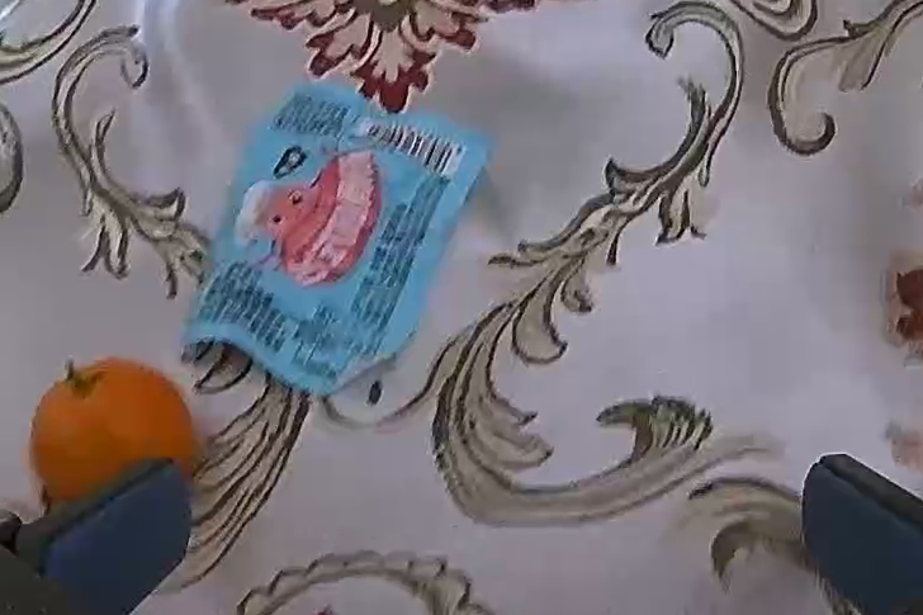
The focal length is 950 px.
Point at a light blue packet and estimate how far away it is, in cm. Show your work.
Position in the image: (327, 250)
Edge pixels: (229, 201), (433, 277)
Size in the image = sqrt((433 - 229)^2 + (277 - 201)^2) = 218 px
True size ≈ 6.0 cm
Distance from the camera = focal length * true size / size in the image = 950 * 6.0 / 218 = 26.1 cm
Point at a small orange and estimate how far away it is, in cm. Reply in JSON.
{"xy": [108, 416], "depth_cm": 18.3}
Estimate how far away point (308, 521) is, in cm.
18.6
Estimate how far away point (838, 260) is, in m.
0.219
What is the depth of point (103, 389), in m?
0.187
